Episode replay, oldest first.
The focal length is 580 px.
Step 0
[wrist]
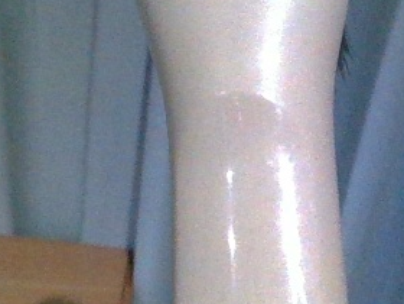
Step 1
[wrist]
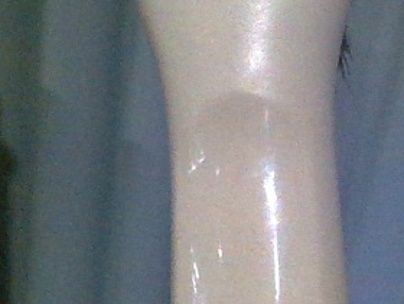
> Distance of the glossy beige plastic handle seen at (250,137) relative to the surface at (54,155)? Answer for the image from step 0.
0.679 m
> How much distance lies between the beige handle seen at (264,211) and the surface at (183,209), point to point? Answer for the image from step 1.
0.011 m
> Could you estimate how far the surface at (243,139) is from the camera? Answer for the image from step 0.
0.072 m
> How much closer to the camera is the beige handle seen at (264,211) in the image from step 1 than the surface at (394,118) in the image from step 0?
0.599 m
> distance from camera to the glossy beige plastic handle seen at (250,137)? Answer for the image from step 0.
0.072 m
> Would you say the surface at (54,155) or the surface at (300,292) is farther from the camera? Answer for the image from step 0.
the surface at (54,155)
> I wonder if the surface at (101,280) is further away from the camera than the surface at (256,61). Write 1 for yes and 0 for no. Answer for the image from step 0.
1
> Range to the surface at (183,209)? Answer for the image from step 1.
0.073 m
